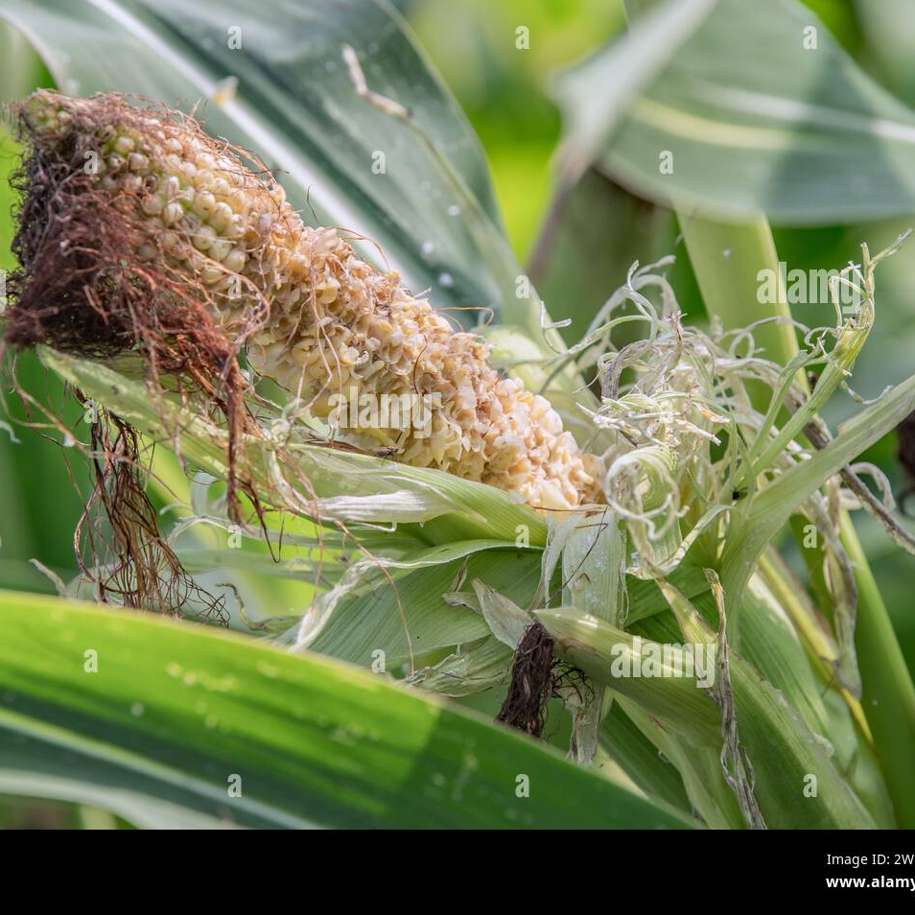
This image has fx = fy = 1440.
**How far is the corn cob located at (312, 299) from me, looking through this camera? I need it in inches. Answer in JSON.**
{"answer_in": 12.1}

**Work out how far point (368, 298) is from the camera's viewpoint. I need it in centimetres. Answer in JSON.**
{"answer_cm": 31.2}

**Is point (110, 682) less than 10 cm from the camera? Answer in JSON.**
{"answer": false}

